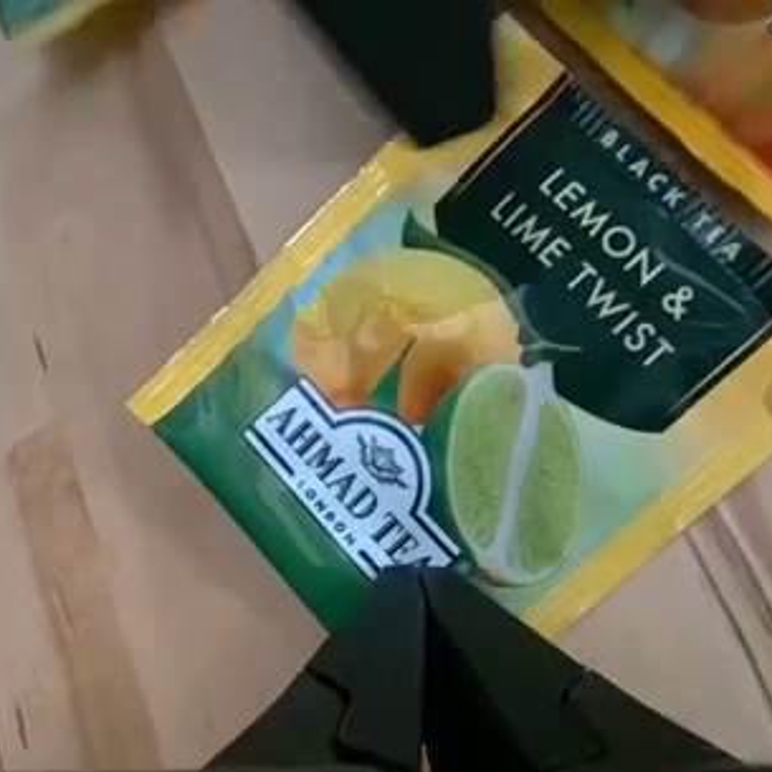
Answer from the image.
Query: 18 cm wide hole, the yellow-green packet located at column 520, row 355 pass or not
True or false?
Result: True
